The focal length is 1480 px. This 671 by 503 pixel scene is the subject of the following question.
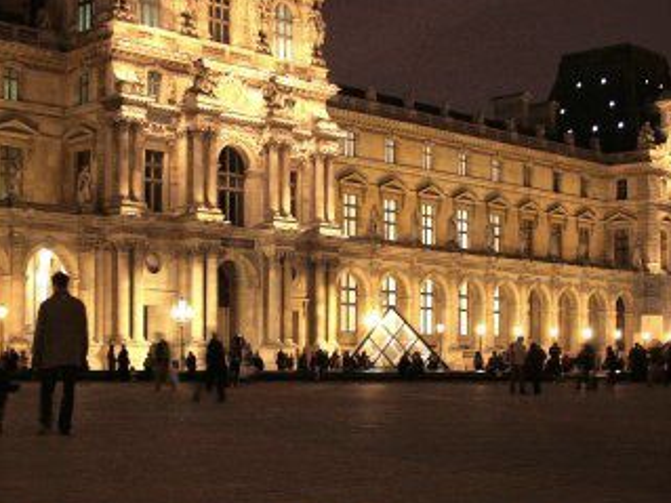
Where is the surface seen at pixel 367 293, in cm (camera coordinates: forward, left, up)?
(6751, -143, -191)

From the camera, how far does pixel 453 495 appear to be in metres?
9.09

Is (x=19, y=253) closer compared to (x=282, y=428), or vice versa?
(x=282, y=428)

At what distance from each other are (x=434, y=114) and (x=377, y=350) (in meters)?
20.8

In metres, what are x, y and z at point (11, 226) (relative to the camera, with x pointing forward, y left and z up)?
(51.33, 11.31, 0.88)

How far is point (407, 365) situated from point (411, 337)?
720 cm

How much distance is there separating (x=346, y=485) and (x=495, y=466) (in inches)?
79.1

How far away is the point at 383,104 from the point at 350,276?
954 centimetres

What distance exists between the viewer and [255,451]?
1265 cm

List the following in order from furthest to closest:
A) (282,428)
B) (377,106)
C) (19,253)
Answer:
(377,106), (19,253), (282,428)

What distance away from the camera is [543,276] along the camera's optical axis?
7831cm

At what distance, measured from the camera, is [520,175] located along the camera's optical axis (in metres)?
80.0

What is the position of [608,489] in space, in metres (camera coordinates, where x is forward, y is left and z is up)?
(9.54, -1.74, -1.52)

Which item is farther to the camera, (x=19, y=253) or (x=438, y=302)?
(x=438, y=302)

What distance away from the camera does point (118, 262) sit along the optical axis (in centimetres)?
5275

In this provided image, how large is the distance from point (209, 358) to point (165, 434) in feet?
39.2

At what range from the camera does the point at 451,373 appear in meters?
54.5

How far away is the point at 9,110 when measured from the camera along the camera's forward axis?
5397 cm

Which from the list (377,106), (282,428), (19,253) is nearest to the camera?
(282,428)

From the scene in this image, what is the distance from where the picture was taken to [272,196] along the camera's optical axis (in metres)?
57.8

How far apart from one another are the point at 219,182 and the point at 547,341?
27421 millimetres

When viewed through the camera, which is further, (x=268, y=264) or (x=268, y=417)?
(x=268, y=264)

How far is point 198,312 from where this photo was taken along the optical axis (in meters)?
54.7
